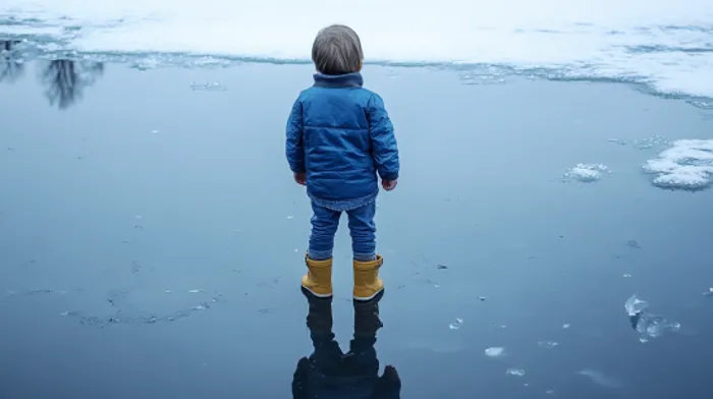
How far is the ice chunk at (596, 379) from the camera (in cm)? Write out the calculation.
Endpoints: (581, 369), (618, 387)
Physical size ≈ 16.4 cm
Size in pixels = √((618 - 581)² + (387 - 369)²) = 41 px
Focal length ≈ 760 px
Distance from the camera = focal length × physical size / size in pixels = 760 × 16.4 / 41 = 304.0 cm
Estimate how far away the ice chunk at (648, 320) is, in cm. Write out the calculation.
Endpoints: (628, 298), (677, 331)
Physical size ≈ 26.4 cm
Size in pixels = √((677 - 628)² + (331 - 298)²) = 59 px
Distance from the camera = focal length × physical size / size in pixels = 760 × 26.4 / 59 = 340.1 cm
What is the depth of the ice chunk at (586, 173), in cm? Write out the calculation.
Endpoints: (566, 170), (608, 172)
Physical size ≈ 26.9 cm
Size in pixels = √((608 - 566)² + (172 - 170)²) = 42 px
Distance from the camera = focal length × physical size / size in pixels = 760 × 26.9 / 42 = 486.8 cm
